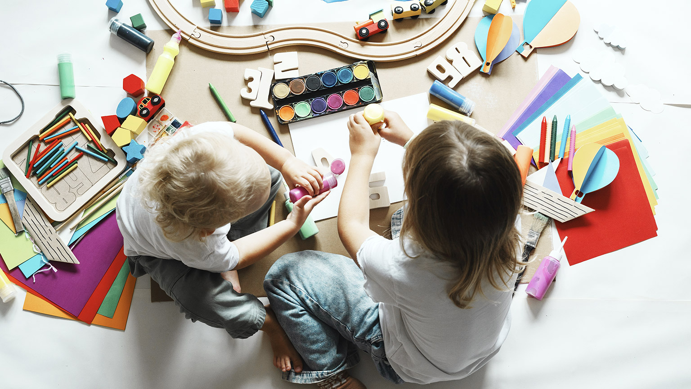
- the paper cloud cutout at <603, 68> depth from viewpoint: 916 mm
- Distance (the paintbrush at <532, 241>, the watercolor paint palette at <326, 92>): 452 mm
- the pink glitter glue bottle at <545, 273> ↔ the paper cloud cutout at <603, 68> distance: 394 mm
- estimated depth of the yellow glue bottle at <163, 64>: 905 mm
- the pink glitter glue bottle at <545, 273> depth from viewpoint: 863 mm
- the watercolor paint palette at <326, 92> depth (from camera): 909 mm
